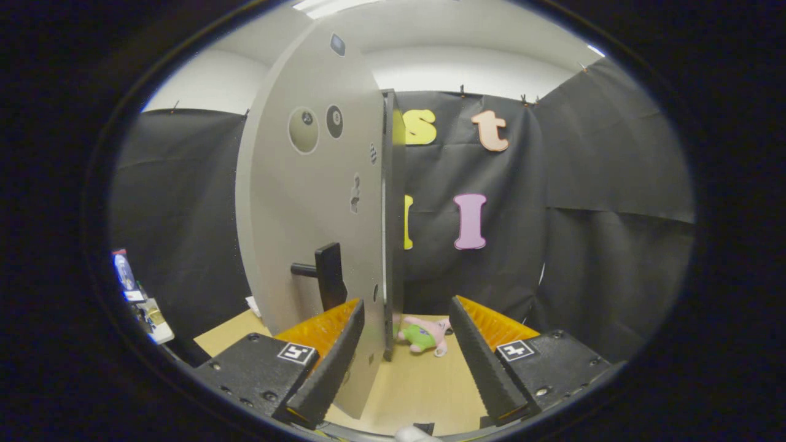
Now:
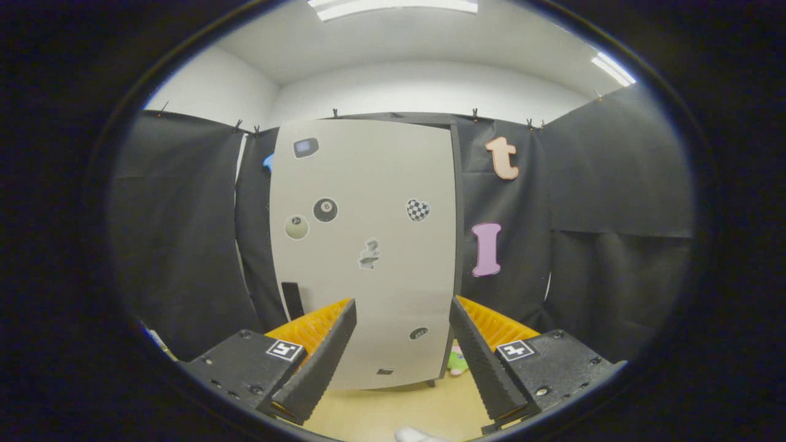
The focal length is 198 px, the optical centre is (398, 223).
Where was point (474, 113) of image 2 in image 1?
[461, 89]
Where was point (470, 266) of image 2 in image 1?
[452, 238]
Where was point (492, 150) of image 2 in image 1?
[479, 122]
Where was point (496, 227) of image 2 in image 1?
[481, 198]
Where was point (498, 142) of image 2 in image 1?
[486, 115]
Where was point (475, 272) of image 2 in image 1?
[457, 245]
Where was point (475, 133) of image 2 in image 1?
[462, 107]
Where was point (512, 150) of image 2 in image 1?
[501, 123]
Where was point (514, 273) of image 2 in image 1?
[503, 251]
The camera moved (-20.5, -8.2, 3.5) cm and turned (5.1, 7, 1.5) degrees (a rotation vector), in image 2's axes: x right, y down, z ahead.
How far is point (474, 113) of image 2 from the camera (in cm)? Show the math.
Match in image 1: (461, 89)
Lens distortion: too large to triangulate
Depth by eye ≈ 91.5 cm
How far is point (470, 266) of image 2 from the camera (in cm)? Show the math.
Match in image 1: (452, 238)
Lens distortion: too large to triangulate
Depth by eye ≈ 92.0 cm
